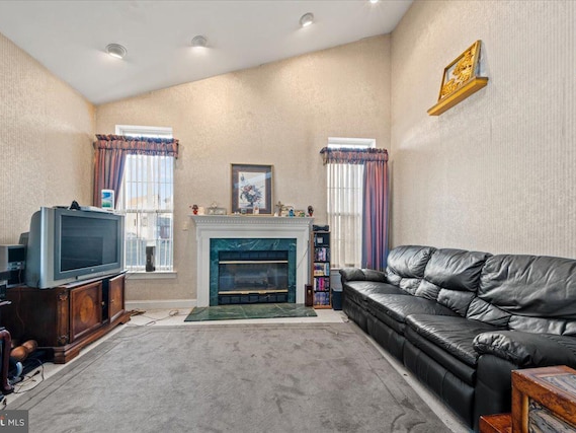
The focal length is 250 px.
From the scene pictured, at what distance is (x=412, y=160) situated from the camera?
12.5 ft

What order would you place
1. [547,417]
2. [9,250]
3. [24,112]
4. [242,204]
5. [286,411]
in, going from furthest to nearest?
[242,204] → [24,112] → [9,250] → [286,411] → [547,417]

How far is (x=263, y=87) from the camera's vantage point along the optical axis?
4.15 meters

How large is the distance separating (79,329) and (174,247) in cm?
161

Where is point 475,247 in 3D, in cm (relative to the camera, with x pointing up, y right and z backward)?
(-33, 196, -269)

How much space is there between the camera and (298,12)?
3.18m

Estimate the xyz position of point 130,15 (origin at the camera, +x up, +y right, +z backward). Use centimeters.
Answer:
(204, -161, -254)

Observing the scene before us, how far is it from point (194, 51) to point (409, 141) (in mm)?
3316

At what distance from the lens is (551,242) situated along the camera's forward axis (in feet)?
6.59

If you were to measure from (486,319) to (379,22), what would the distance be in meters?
4.35

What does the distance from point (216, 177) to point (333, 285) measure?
255cm

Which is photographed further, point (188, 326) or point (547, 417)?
point (188, 326)

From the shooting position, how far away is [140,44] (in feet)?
9.64

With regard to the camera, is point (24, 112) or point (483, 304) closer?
point (483, 304)

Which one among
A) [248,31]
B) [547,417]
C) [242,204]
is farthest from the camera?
[242,204]

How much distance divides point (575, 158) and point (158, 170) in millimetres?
4590

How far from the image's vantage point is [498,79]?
2.45 meters

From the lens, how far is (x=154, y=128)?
12.8ft

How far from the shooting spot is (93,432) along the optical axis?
147cm

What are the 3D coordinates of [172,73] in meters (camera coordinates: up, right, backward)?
(2.07, -1.68, -3.64)

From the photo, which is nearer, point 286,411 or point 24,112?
point 286,411

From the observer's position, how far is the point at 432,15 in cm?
337

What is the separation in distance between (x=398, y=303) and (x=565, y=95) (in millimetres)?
2072
